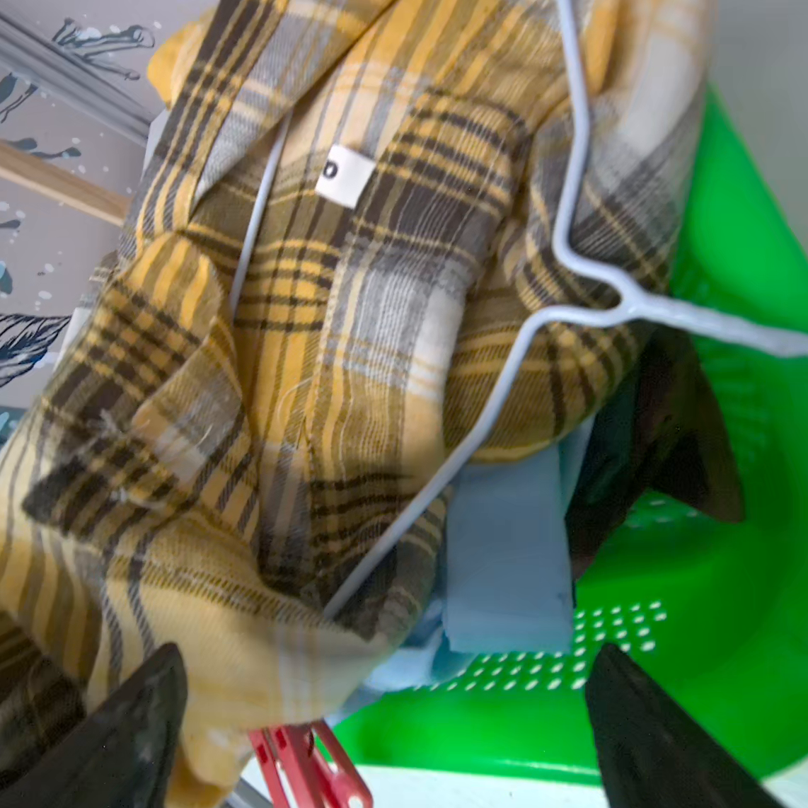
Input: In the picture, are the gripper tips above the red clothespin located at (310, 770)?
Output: yes
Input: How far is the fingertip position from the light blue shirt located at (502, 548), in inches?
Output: 2.4 in
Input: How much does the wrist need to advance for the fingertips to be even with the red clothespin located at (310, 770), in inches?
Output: 0.6 in
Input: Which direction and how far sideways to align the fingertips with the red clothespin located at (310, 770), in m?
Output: left by 0.022 m
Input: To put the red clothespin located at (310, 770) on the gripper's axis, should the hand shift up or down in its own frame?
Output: down
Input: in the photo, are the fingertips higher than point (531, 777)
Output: yes
